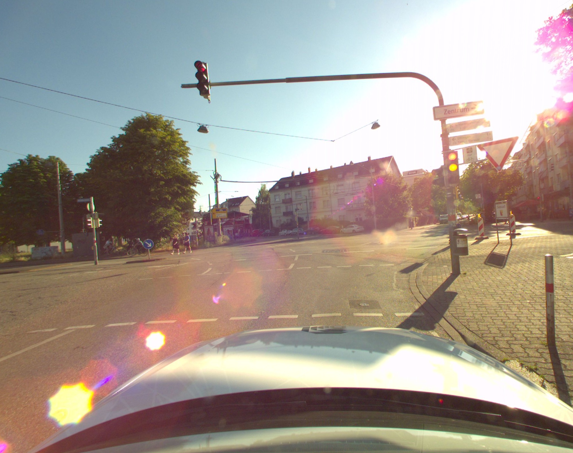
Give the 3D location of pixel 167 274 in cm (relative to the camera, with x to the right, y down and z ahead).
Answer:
(-434, 177, 1081)

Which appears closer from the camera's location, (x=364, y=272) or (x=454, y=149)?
(x=454, y=149)

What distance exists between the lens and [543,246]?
28.2 ft

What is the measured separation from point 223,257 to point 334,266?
7928 millimetres

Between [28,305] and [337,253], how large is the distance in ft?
33.2

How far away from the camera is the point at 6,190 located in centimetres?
3903

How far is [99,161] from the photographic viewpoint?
30.5 m

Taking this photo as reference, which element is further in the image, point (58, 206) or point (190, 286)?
point (58, 206)

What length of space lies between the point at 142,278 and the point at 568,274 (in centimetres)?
1231

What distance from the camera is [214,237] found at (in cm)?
3477

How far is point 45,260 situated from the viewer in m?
32.1

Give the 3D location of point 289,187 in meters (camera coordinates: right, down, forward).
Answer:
(1.42, -10.96, 78.51)

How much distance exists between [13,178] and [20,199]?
3931 mm

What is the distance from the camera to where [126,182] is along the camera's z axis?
3007cm

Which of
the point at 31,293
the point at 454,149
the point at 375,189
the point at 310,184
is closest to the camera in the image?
the point at 454,149

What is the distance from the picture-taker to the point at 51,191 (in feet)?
131

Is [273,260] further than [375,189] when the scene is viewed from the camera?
No

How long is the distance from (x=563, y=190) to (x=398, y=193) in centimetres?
2237

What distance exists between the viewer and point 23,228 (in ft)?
130

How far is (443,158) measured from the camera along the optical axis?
662cm

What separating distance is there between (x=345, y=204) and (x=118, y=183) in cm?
5022

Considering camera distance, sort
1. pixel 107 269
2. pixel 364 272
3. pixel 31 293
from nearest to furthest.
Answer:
pixel 364 272, pixel 31 293, pixel 107 269

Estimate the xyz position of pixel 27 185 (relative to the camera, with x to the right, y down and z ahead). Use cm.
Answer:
(-3158, -506, 3801)
